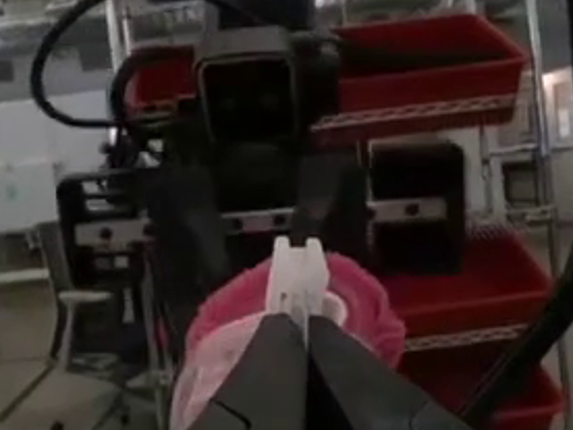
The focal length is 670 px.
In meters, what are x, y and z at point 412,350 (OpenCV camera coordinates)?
(0.367, 0.398, 1.997)

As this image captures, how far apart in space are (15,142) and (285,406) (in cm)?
527.0

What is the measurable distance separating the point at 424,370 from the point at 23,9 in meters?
4.195

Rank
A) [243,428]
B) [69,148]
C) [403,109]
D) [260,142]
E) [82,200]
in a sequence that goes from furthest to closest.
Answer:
[69,148] > [403,109] > [260,142] > [82,200] > [243,428]

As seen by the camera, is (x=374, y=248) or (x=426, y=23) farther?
(x=426, y=23)

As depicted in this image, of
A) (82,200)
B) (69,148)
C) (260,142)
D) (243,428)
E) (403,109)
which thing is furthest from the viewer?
(69,148)

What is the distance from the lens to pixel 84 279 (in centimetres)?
28.8

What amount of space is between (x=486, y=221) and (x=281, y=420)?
2.286 metres

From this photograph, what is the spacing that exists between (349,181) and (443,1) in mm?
4290

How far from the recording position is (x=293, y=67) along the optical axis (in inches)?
11.78

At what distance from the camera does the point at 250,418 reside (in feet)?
0.227

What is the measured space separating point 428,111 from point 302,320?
1.943 metres

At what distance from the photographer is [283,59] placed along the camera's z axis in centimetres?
29.6

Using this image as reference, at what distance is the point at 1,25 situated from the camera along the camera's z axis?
4873 mm

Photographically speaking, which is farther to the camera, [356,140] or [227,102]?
[356,140]

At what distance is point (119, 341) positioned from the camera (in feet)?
10.086

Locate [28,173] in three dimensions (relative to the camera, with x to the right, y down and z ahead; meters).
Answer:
(-1.932, -0.309, 4.909)

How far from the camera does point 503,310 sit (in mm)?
1995

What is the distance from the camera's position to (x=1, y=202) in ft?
15.999

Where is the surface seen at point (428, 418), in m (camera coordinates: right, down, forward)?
(0.015, 0.021, 0.070)

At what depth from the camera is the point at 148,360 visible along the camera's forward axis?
3074 millimetres

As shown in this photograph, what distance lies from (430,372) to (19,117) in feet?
12.985

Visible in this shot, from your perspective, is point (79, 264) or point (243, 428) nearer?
point (243, 428)
